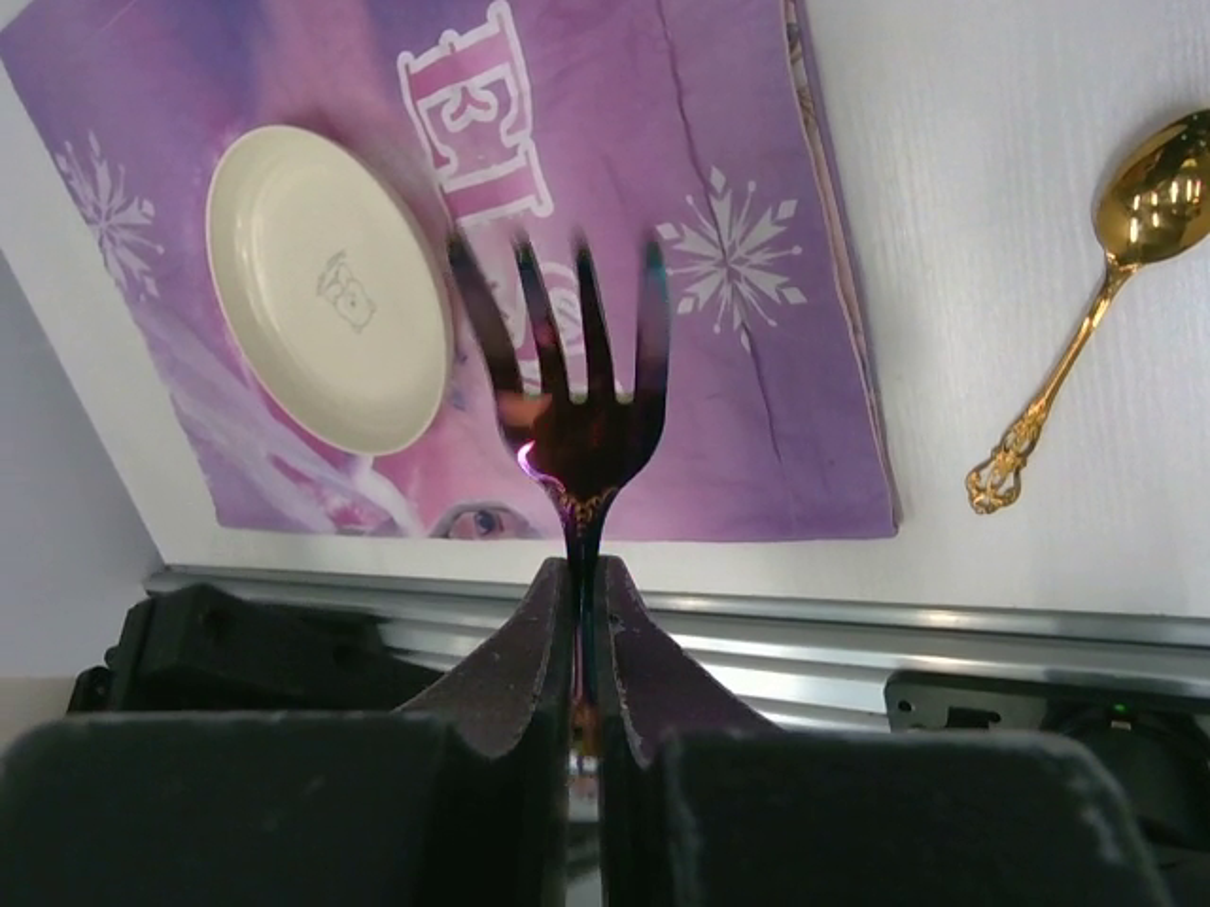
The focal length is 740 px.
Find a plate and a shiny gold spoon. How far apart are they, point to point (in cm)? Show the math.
Plate: pixel (329, 284), depth ≈ 46.0 cm
Shiny gold spoon: pixel (1154, 216), depth ≈ 23.7 cm
Difference in the image plane ≈ 35.1 cm
Depth difference = 46.0 − 23.7 = 22.3 cm
Distance = √(difference in the image plane² + depth difference²) = √(35.1² + 22.3²) = 41.6 cm
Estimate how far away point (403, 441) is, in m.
0.459
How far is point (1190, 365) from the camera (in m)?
0.261
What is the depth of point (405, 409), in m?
0.467
